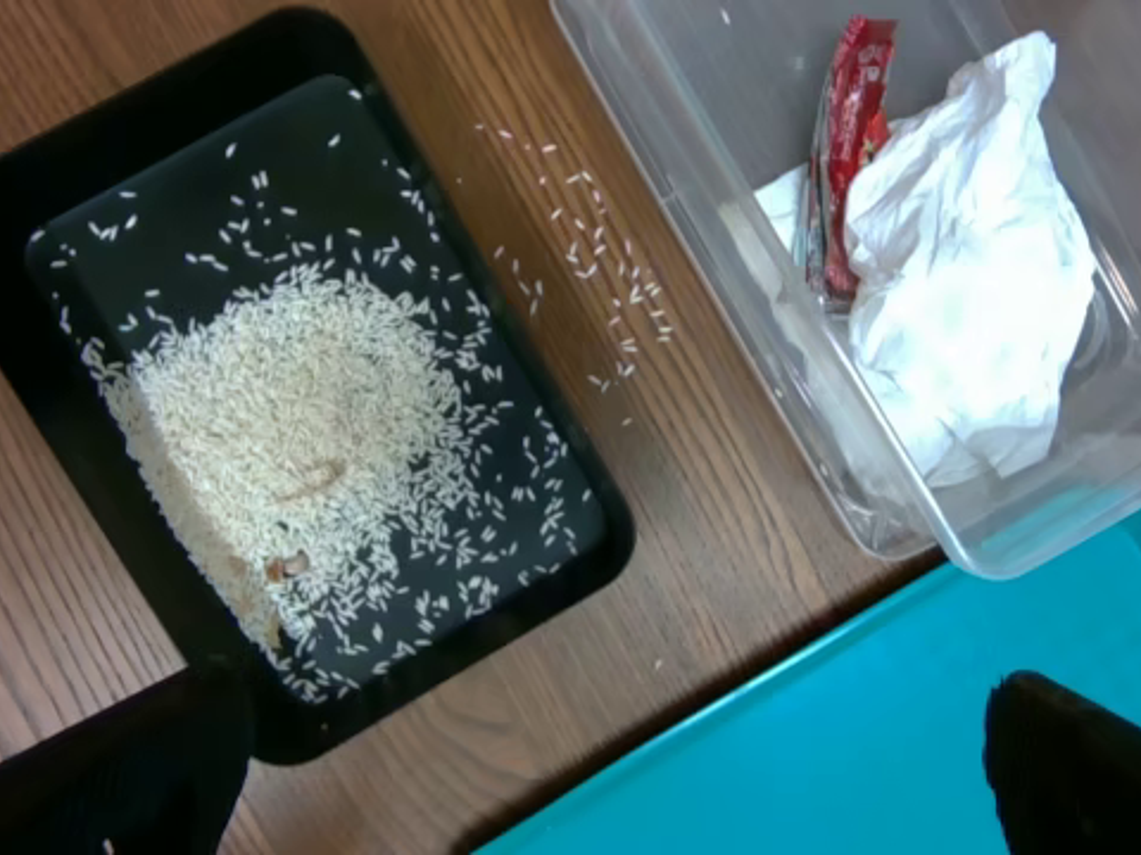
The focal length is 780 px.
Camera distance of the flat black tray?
about 32.1cm
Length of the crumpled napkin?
about 16.6cm
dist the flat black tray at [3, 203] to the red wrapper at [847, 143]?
about 36.2cm
